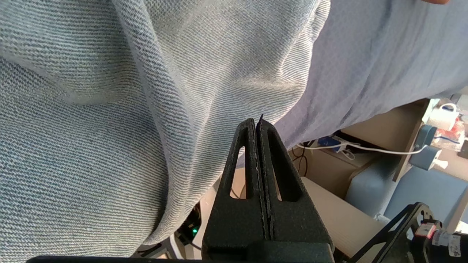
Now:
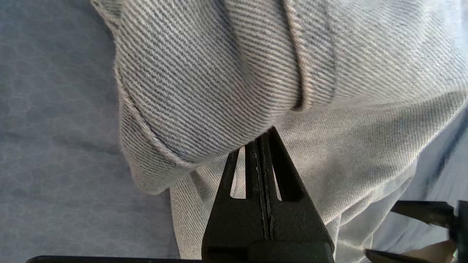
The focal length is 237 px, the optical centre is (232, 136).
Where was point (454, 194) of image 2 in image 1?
[418, 28]
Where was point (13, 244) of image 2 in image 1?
out of view
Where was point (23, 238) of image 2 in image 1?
out of view
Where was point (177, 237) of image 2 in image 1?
out of view
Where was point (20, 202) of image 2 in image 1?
out of view
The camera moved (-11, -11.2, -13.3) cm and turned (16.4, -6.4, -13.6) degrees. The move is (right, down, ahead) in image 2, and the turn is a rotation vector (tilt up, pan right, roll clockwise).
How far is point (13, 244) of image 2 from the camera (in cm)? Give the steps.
In image 1: out of view, so can't triangulate
Depth ≈ 11.9 cm
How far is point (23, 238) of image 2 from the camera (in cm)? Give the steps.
In image 1: out of view, so can't triangulate
Depth ≈ 12.0 cm
